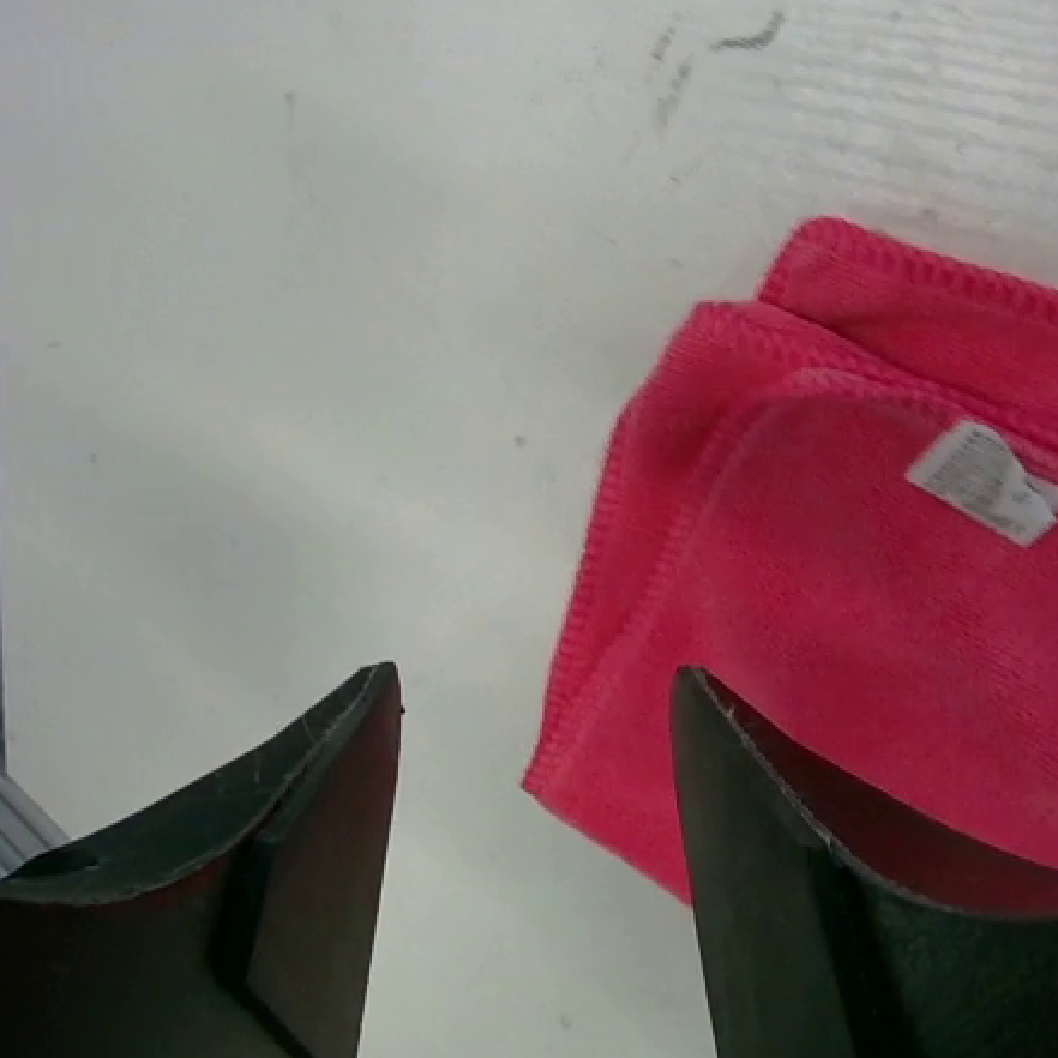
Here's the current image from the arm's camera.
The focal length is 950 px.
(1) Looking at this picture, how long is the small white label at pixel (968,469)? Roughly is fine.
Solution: Around 25 millimeters.
